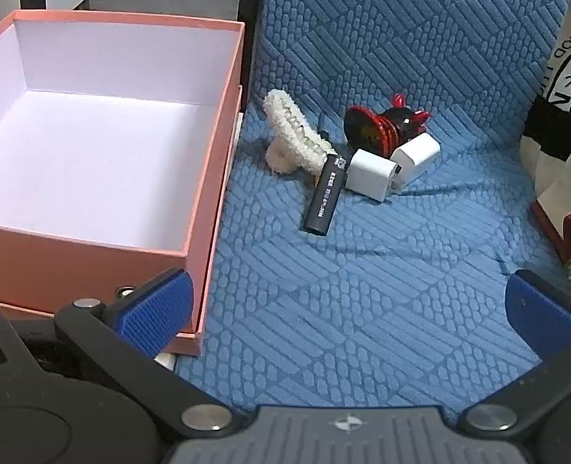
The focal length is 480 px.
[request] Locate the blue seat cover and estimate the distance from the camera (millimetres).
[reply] column 352, row 310, 411 mm
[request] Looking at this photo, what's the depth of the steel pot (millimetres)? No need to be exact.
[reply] I can't answer that: there isn't a steel pot in the photo.
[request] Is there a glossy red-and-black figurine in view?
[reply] Yes
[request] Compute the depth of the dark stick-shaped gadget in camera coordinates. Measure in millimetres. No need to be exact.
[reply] 472 mm, roughly.
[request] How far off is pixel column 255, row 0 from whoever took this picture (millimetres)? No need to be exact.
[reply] 500 mm from the camera.
